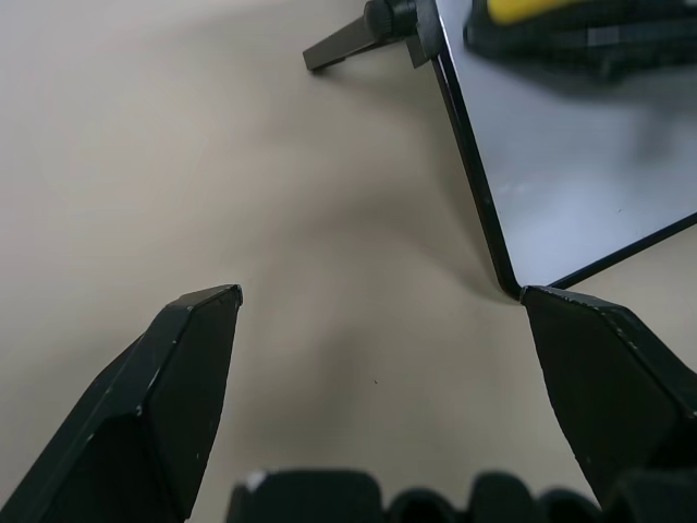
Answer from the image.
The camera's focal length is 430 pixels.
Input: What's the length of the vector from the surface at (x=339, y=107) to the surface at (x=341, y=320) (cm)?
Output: 7.4 centimeters.
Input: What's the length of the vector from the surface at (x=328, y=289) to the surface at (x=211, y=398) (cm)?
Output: 6.9 centimeters.
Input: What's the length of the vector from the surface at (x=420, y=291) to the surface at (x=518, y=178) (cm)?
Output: 4.9 centimeters.
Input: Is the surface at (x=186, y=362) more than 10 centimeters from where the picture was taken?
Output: No.
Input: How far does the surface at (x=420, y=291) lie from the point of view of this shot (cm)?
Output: 15.1 centimeters.
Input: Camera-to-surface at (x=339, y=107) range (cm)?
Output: 15.0 centimeters.
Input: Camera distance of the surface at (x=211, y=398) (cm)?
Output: 8.2 centimeters.
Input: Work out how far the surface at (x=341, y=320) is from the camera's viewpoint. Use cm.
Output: 14.4 centimeters.
